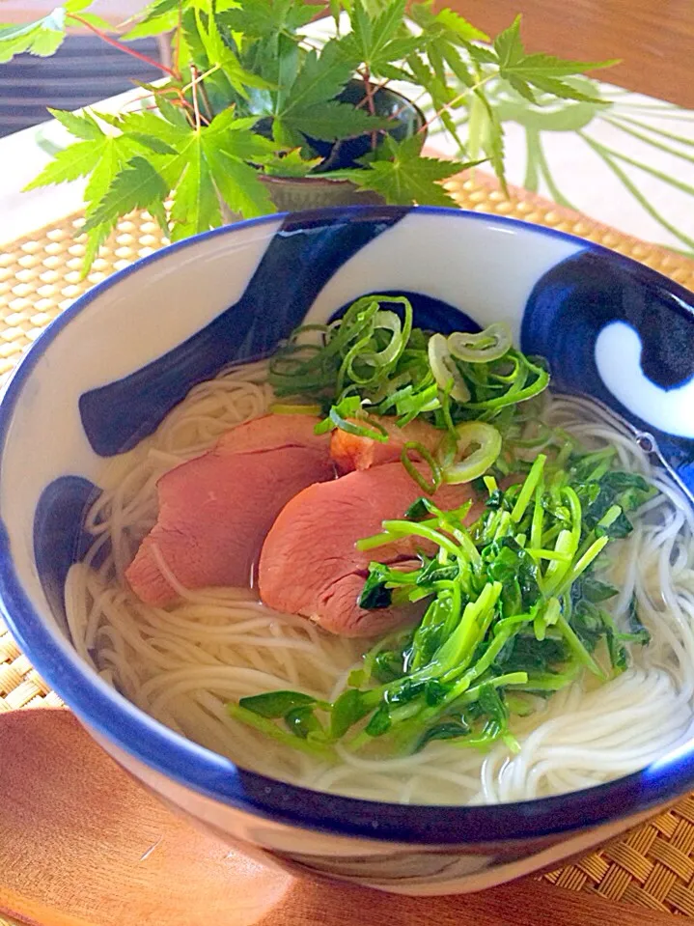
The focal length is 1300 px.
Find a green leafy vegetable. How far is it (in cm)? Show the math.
Location: (485, 614)
Endpoints: (299, 745), (639, 479)
Size in pixels = sqrt((639 - 299)^2 + (745 - 479)^2) = 432 px
Real size: about 9.9 cm
Distance from the camera = focal length * real size / size in pixels = 1300 * 9.9 / 432 = 29.8 cm
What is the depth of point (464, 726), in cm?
28.8
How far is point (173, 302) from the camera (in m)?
0.333
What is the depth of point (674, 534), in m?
0.337
